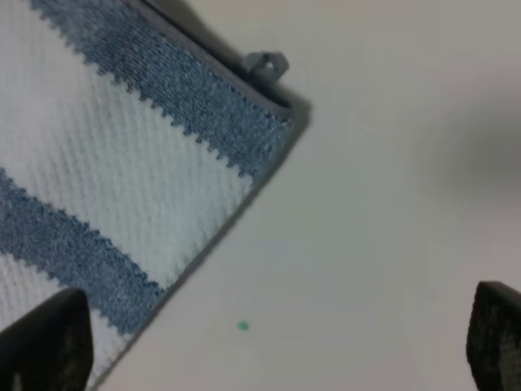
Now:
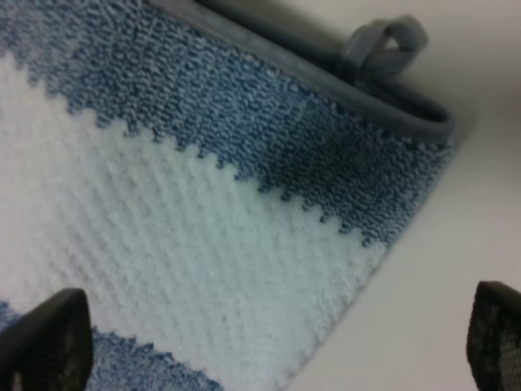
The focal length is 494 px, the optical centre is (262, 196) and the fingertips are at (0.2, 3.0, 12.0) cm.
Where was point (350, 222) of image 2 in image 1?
[233, 161]
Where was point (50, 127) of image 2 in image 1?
[71, 70]
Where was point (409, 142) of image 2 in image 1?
[266, 113]
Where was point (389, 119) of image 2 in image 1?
[257, 99]
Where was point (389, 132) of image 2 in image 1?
[256, 106]
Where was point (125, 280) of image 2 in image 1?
[91, 179]
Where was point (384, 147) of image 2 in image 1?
[253, 115]
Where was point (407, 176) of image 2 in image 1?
[265, 134]
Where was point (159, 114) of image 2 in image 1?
[134, 76]
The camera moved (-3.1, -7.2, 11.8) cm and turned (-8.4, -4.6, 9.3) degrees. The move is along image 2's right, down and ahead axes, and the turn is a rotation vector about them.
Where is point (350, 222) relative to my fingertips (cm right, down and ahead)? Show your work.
In image 1: (233, 161)
Lens distortion: small
Corrected for the turn = (233, 161) rotated by (8.4, 4.6, -9.3) degrees = (261, 89)
Disparity in y = 89 - 222 = -133 px
Pixels from centre = 89 - 196 = -107 px
Depth = (focal length * move down - pixels from centre * move ahead) / disparity = (494 * (-7.2) - (-107) * 11.8) / (-133) = (-3556.8 - (-1262.6)) / (-133) = -2294.2 / (-133) = 17.2 cm
Right of the camera = (x - centre x) * depth / focal length = (350 - 262) * 17.2 / 494 = 3.1 cm
Down from the camera = (y - centre y) * depth / focal length = (222 - 196) * 17.2 / 494 = 0.9 cm
From the fingertips = (right, down, depth) - fingertips = (3.1, 0.9, 17.2) - (0.2, 3.0, 12.0) = (2.9, -2.1, 5.2) cm
Would the fingertips close on that exact spot? no
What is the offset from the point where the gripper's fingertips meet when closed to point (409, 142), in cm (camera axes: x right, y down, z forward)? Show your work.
In image 1: (266, 113)
Lens distortion: small
Corrected for the turn = (266, 113) rotated by (8.4, 4.6, -9.3) degrees = (286, 33)
Disparity in x = 286 - 409 = -123 px
Pixels from centre = 286 - 262 = 24 px
Depth = (focal length * move right - pixels from centre * move ahead) / disparity = (494 * (-3.1) - 24 * 11.8) / (-123) = (-1531.4 - 283.2) / (-123) = -1814.6 / (-123) = 14.8 cm
Right of the camera = (x - centre x) * depth / focal length = (409 - 262) * 14.8 / 494 = 4.4 cm
Down from the camera = (y - centre y) * depth / focal length = (142 - 196) * 14.8 / 494 = -1.6 cm
From the fingertips = (right, down, depth) - fingertips = (4.4, -1.6, 14.8) - (0.2, 3.0, 12.0) = (4.2, -4.6, 2.8) cm
Would the fingertips close on that exact spot? no
